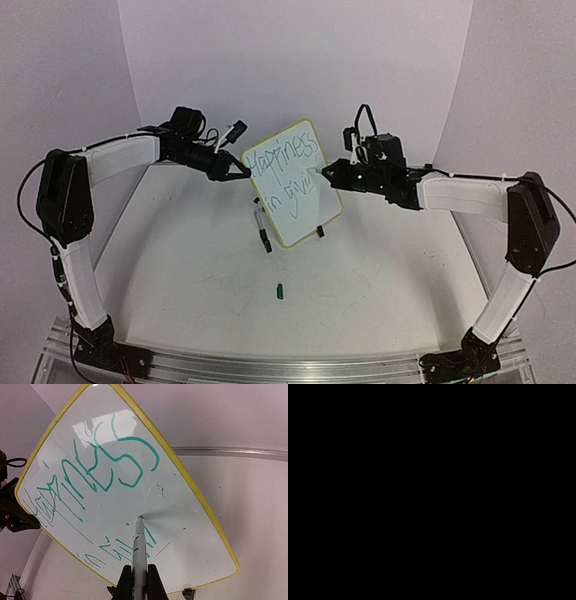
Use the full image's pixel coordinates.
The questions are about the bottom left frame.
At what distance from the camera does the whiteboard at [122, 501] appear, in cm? Approx. 14.9 centimetres.
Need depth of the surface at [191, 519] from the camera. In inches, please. Approx. 5.7 inches.
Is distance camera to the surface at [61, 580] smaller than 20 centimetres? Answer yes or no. No.
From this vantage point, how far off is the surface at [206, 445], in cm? Approx. 42.4 centimetres.
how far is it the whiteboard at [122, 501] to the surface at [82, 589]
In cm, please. Approx. 33.9 centimetres.
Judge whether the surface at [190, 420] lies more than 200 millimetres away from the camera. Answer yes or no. Yes.
